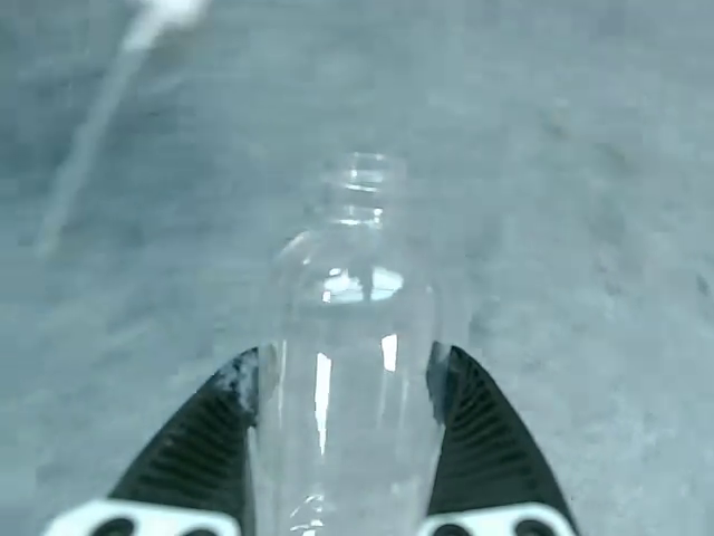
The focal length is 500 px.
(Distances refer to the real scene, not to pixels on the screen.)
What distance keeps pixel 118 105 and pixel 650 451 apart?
0.998 ft

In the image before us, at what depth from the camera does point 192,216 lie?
0.697 ft

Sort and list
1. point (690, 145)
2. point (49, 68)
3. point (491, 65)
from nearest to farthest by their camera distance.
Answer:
point (49, 68) < point (491, 65) < point (690, 145)

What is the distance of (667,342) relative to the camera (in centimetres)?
26.2

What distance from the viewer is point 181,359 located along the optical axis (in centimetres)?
21.7

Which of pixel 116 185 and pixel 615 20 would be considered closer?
pixel 116 185

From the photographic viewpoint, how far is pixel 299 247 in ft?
0.696

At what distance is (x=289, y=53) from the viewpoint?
0.703ft

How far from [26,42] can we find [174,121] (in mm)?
62

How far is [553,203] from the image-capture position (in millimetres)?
244

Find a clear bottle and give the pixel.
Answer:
(350, 302)

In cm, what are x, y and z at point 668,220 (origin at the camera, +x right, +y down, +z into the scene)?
(15.2, -2.4, 25.6)

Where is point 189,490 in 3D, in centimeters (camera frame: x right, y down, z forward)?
(-2.9, 3.6, 8.2)

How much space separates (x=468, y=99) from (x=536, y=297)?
0.100 m

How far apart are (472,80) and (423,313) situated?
0.109 m

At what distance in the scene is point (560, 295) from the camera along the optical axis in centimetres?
24.9

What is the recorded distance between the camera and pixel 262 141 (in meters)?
0.215

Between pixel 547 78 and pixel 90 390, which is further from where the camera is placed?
pixel 547 78
